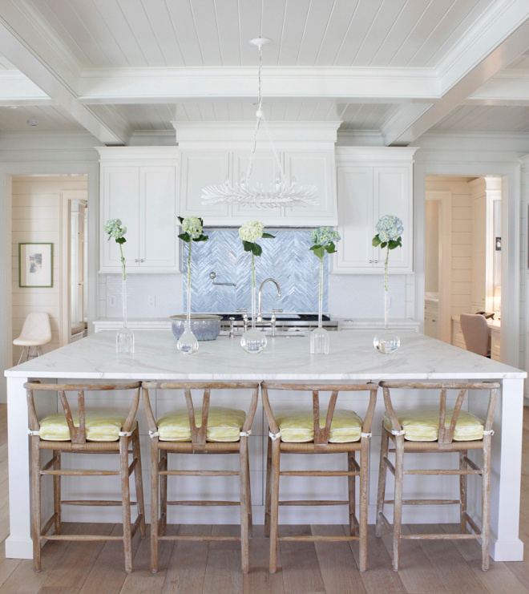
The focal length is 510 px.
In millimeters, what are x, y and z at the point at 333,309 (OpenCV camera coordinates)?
(688, 121, 5156)

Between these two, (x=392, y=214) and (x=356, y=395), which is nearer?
(x=356, y=395)

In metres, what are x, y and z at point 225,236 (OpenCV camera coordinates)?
(-0.39, -0.61, 5.19)

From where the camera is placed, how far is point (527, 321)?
514cm

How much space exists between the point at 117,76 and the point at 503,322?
4.28 meters

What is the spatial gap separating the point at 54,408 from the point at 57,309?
4.41 metres

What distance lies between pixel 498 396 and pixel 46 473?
2.08 m

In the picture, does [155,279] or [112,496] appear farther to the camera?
[155,279]

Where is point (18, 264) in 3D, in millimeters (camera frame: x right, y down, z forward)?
(-3258, -434, 6793)

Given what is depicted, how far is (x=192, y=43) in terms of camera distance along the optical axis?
314 centimetres

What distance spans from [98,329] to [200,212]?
1.46 metres

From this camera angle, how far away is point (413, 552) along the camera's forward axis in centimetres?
242

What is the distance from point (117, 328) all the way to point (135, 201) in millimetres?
1202

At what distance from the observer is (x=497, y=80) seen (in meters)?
3.59

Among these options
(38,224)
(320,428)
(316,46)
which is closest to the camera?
(320,428)

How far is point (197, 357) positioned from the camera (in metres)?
2.62

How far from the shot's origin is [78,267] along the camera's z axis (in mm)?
8500

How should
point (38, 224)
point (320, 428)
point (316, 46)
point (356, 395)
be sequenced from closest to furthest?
1. point (320, 428)
2. point (356, 395)
3. point (316, 46)
4. point (38, 224)

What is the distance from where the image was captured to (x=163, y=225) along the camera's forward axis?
15.9 ft

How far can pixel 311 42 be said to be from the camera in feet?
10.2

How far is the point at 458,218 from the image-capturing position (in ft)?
23.4

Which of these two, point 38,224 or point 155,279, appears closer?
point 155,279

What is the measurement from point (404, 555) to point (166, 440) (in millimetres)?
1241
